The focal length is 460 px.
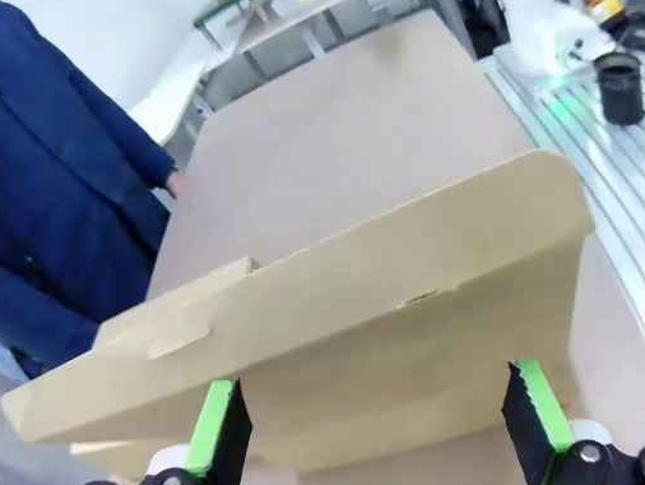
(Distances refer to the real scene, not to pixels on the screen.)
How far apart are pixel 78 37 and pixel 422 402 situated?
9.175 feet

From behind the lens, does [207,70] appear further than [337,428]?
Yes

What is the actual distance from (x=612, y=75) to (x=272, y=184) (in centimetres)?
56.5

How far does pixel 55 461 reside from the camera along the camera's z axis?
1.74 metres

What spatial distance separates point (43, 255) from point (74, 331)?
0.12m

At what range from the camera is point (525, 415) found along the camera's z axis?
10.7 centimetres

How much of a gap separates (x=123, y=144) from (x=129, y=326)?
0.46 meters

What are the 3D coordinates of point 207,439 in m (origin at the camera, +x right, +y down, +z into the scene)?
(-0.030, 0.050, 0.109)

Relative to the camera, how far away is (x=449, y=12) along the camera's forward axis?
173.7 cm

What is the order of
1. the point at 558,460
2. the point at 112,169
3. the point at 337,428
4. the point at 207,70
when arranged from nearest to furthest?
the point at 558,460 < the point at 337,428 < the point at 112,169 < the point at 207,70

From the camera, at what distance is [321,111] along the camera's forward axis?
0.80 meters

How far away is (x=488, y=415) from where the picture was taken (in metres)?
0.30

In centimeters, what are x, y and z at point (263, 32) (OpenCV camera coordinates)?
(-24.3, -83.4, 170.7)

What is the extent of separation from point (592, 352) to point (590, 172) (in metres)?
0.39

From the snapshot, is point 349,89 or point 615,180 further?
point 349,89

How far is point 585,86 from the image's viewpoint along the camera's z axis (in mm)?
729

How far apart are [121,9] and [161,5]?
411 mm

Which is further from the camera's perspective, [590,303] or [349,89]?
[349,89]

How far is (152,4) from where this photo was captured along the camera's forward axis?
283.3 centimetres

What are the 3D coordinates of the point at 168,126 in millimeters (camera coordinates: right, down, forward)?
(-424, -318, 1203)

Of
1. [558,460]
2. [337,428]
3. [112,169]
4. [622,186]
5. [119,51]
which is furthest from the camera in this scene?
[119,51]

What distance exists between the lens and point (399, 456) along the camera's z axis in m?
0.35

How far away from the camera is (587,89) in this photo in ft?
2.36
